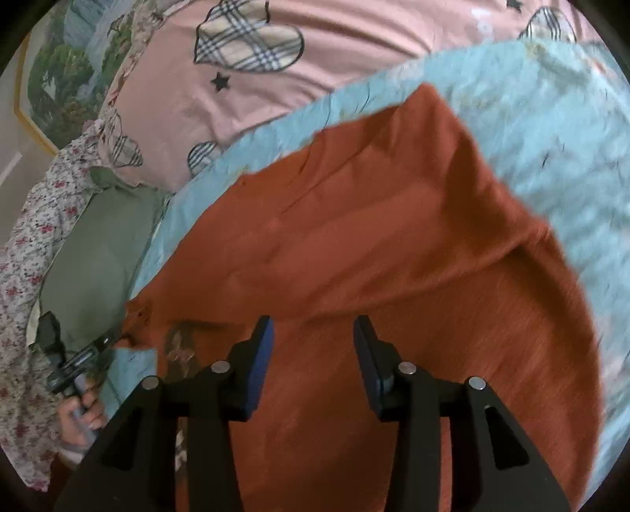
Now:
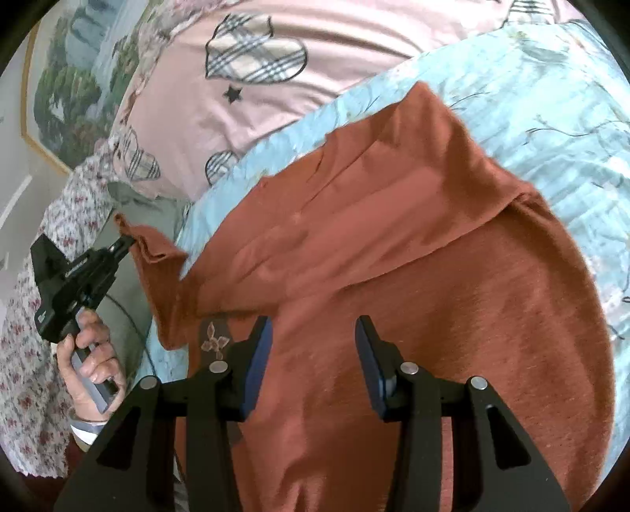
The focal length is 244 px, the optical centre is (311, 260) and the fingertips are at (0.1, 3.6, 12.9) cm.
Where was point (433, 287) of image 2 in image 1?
[421, 333]
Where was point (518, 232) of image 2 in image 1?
[526, 279]
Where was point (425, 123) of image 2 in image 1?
[428, 132]
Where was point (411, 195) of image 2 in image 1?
[404, 215]
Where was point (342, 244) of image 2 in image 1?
[319, 264]
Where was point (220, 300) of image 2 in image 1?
[190, 307]
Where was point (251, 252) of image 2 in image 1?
[225, 257]
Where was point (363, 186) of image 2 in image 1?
[349, 197]
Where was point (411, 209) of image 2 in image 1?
[402, 232]
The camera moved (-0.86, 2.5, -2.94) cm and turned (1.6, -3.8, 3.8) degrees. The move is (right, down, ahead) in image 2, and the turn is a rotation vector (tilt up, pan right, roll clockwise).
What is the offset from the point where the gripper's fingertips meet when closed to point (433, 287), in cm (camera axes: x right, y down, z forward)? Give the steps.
Same point in image 1: (421, 333)
Lens distortion: large, but it mostly cancels out here
Corrected for the turn = (421, 333) rotated by (-1.6, 3.8, -3.8) degrees = (447, 335)
Shift in y = 335 - 287 = 48 px
Pixels from centre = 335 - 260 = 75 px
Depth = (focal length × move down - pixels from centre × move ahead) / shift = (244 × 2.5 - 75 × (-2.94)) / 48 = (610 - (-220.5)) / 48 = 830.5 / 48 = 17.3 cm
Right of the camera ≈ 9.5 cm
Down from the camera ≈ 2.1 cm
From the fingertips = (right, down, depth) - fingertips = (9.5, 2.1, 17.3) - (0.1, 3.6, 12.9) = (9.4, -1.5, 4.4) cm
Is that point where the fingertips would close? no
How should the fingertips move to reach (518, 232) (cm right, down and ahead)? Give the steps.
Same point in image 1: (526, 279)
Lens distortion: large, but it mostly cancels out here
Corrected for the turn = (526, 279) rotated by (-1.6, 3.8, -3.8) degrees = (558, 272)
Shift in x = 558 - 518 = 40 px
Pixels from centre = 558 - 311 = 247 px
Depth = (focal length × move right - pixels from centre × move ahead) / shift = (244 × (-0.86) - 247 × (-2.94)) / 40 = (-209.84 - (-726.18)) / 40 = 516.34 / 40 = 12.9 cm
Right of the camera ≈ 15.1 cm
Down from the camera ≈ -2.1 cm
From the fingertips = (right, down, depth) - fingertips = (15.1, -2.1, 12.9) - (0.1, 3.6, 12.9) = (15.0, -5.7, 0.0) cm
Is that point where the fingertips would close? no
